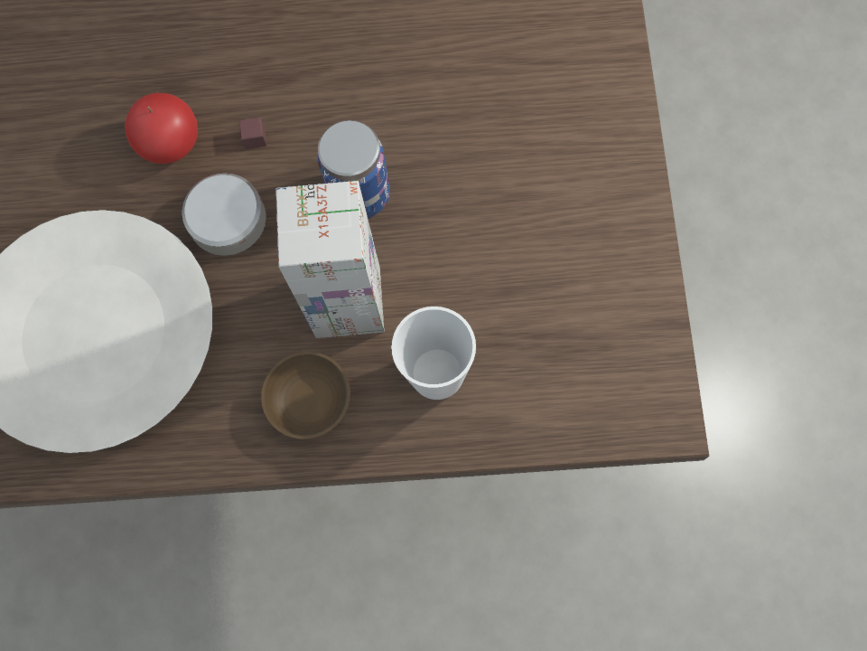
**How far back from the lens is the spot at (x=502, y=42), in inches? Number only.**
44.7

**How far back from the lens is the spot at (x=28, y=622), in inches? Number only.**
71.9

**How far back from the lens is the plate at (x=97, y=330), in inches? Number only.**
41.1

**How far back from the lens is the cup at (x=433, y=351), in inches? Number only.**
40.3

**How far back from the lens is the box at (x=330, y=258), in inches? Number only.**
32.8

